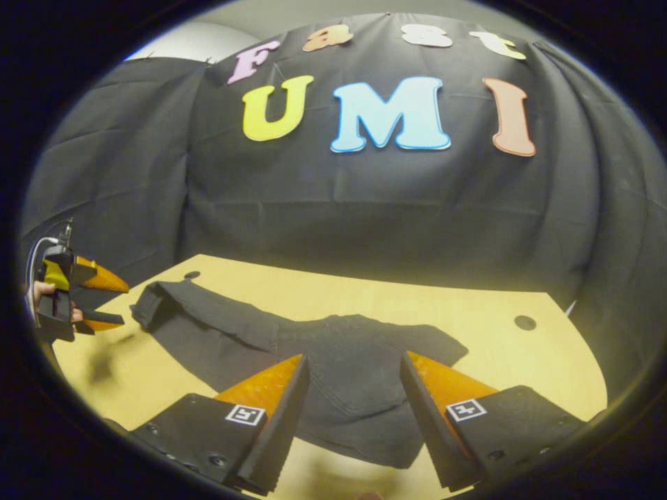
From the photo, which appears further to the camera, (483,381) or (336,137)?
(336,137)

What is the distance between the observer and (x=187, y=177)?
0.901 meters

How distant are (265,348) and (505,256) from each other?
65.8cm

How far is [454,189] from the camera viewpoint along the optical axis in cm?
49.6

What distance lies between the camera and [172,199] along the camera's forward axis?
92.5 centimetres

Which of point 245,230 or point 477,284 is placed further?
point 245,230

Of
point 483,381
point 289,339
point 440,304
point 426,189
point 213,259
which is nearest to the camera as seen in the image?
point 483,381

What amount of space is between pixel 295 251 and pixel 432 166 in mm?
520

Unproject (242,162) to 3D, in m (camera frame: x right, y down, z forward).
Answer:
(-0.361, -0.386, 0.760)

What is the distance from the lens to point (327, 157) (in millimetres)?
619

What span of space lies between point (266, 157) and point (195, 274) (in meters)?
0.507

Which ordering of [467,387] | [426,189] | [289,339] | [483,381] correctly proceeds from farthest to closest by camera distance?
1. [426,189]
2. [289,339]
3. [483,381]
4. [467,387]

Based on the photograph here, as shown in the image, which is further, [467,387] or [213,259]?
[213,259]

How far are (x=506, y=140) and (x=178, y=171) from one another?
139.1cm

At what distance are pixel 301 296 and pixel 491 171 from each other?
60.5cm

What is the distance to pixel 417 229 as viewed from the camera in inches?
22.13

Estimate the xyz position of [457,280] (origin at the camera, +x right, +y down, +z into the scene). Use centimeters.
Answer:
(36.1, 9.9, 57.1)

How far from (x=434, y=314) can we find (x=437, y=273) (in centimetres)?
24.6

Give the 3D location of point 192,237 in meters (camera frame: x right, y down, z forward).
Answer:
(-0.733, -0.080, 0.987)

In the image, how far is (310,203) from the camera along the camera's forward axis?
67.6 cm

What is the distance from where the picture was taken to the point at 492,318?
1.070 ft

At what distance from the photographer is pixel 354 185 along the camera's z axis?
60.1 centimetres

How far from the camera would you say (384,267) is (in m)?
0.625
